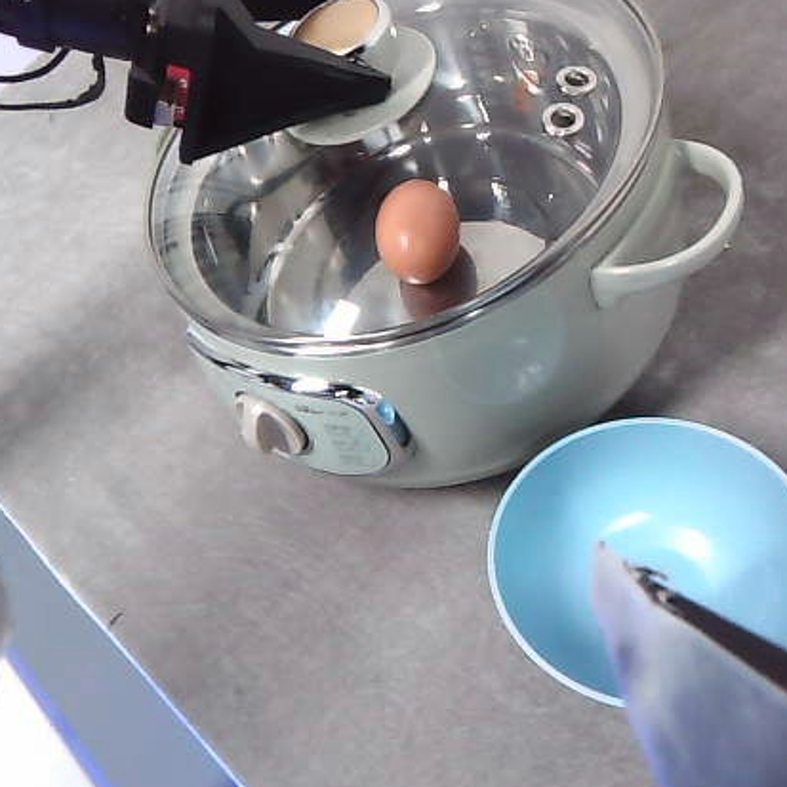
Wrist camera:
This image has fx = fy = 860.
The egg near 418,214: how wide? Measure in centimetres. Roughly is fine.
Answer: Approximately 4 cm
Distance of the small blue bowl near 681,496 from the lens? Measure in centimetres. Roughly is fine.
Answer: Approximately 37 cm
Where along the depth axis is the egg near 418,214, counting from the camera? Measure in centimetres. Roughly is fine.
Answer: Approximately 42 cm
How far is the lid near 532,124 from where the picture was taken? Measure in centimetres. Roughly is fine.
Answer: Approximately 43 cm
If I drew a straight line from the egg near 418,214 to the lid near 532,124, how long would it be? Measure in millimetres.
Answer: Approximately 76 mm
